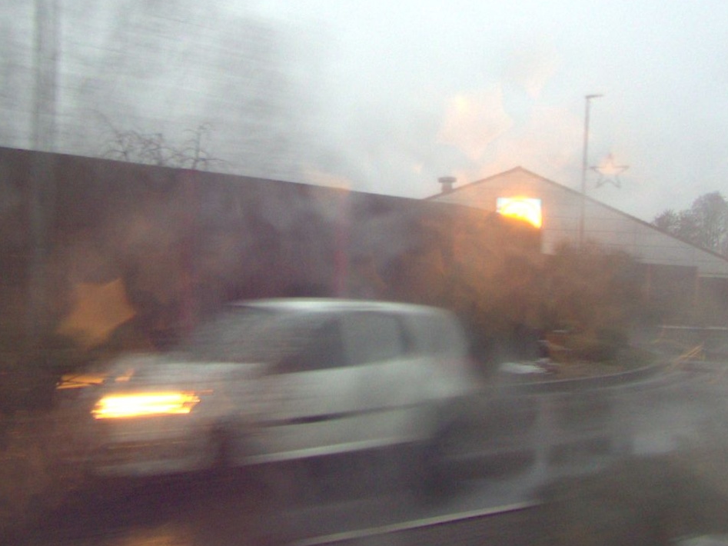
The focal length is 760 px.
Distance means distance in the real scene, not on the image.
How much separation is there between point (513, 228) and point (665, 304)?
24.2 meters

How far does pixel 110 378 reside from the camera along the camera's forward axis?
2.50 m

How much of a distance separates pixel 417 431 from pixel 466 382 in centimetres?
71

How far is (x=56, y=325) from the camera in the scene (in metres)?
2.20

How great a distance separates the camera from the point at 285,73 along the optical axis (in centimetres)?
253

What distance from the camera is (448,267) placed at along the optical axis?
13.3 meters

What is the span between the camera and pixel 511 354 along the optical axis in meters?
15.2

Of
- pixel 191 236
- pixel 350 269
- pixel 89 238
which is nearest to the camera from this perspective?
pixel 89 238

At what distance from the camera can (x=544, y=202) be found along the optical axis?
4330 cm

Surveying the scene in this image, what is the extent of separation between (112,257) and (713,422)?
16.6 feet

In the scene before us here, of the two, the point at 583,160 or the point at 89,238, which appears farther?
the point at 583,160

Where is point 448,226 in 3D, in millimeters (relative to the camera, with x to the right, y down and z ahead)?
(1597, -866, 15333)

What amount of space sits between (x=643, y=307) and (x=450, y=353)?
96.4 feet

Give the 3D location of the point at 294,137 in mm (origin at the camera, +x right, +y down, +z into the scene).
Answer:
(-234, -428, 2500)

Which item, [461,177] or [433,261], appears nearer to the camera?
[433,261]

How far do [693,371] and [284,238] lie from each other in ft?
136

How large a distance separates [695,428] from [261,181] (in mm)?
4840

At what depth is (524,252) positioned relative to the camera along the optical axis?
18228 millimetres

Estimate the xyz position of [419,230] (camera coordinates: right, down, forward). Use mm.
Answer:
(998, -766, 14723)

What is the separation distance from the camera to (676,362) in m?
39.5

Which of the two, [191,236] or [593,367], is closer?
[191,236]

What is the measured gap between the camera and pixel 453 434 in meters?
7.27

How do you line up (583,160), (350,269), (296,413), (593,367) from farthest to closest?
1. (583,160)
2. (593,367)
3. (350,269)
4. (296,413)
